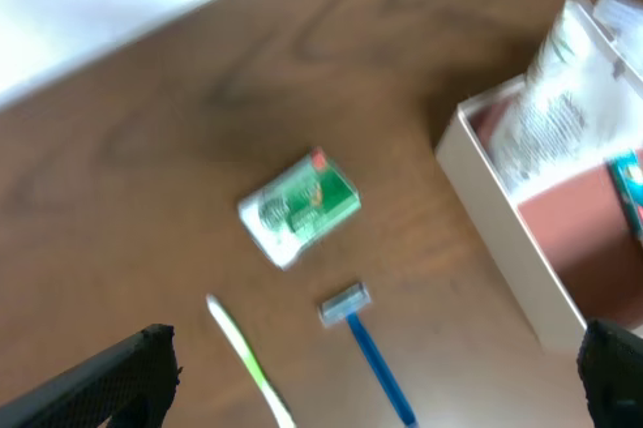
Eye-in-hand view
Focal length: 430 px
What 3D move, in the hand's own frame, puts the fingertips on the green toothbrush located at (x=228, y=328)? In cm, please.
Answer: 11.4 cm to the left, 17.7 cm down, 18.9 cm forward
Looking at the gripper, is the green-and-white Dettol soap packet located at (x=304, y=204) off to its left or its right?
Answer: left
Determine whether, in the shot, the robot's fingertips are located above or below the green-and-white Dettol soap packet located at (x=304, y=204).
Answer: below
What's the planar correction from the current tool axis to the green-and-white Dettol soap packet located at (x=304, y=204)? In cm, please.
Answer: 5.3 cm to the left, 8.8 cm down
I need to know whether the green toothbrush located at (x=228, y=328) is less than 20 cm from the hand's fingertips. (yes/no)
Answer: no
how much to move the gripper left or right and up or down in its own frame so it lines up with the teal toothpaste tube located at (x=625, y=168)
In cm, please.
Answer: 23.2 cm to the right, 7.5 cm down
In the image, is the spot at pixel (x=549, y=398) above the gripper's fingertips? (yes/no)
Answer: no
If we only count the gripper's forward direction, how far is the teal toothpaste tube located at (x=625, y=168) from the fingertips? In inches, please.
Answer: 11.1 in
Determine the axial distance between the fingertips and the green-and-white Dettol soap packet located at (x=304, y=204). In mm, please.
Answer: 238 mm
